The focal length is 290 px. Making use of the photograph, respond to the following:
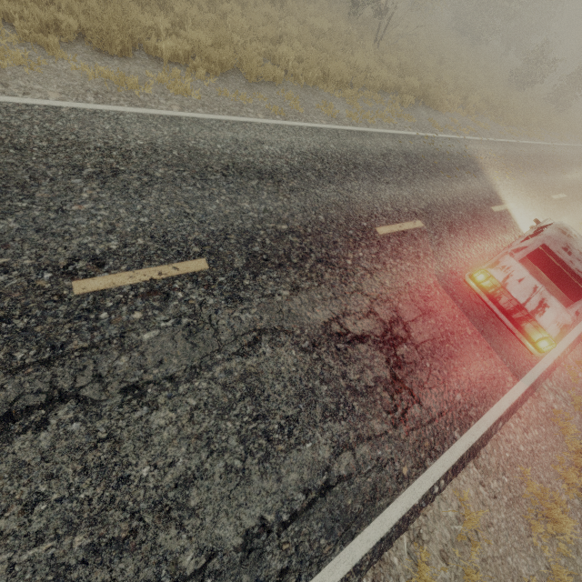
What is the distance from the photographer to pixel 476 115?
14.6m

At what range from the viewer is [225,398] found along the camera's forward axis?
3168mm

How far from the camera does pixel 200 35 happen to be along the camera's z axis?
7.02 meters

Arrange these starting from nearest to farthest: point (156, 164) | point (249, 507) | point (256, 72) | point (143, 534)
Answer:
point (143, 534)
point (249, 507)
point (156, 164)
point (256, 72)

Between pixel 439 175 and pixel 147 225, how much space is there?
8022mm

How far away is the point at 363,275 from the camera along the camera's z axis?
16.3 ft

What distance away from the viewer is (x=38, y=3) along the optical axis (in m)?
5.71

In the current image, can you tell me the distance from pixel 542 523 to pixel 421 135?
34.0 feet

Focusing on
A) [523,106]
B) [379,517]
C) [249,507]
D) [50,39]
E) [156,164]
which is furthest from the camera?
[523,106]

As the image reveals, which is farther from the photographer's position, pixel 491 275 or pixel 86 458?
pixel 491 275

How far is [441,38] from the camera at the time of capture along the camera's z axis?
72.3ft

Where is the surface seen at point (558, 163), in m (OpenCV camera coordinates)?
(13.26, -6.33, 14.41)

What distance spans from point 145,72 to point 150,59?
2.13 feet

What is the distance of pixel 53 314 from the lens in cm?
298

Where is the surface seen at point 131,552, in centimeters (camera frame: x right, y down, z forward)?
(-128, 210, 234)

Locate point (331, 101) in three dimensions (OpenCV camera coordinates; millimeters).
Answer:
(1260, -5905, 9062)

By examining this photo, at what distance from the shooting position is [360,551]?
2963 millimetres

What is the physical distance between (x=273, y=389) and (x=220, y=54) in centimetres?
806

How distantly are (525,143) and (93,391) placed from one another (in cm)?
1970

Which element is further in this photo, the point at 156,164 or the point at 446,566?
the point at 156,164

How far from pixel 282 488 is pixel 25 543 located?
2047mm

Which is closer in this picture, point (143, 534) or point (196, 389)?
point (143, 534)

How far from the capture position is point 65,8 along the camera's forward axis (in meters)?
5.81
